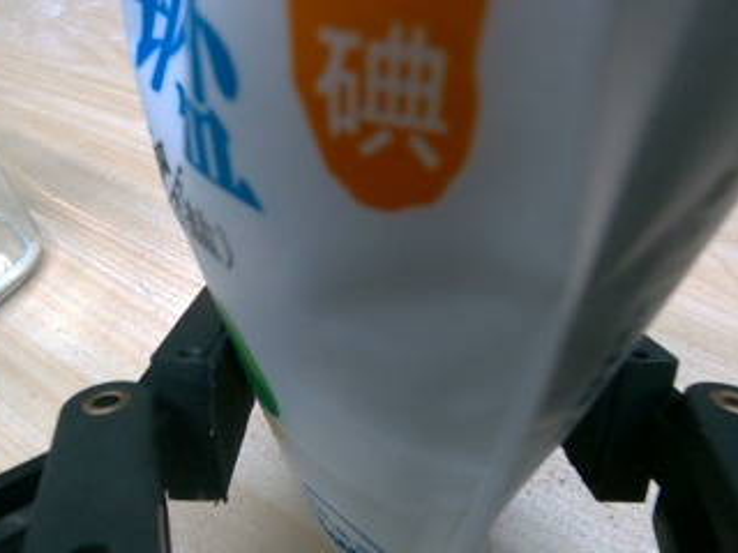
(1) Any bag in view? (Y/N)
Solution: Y
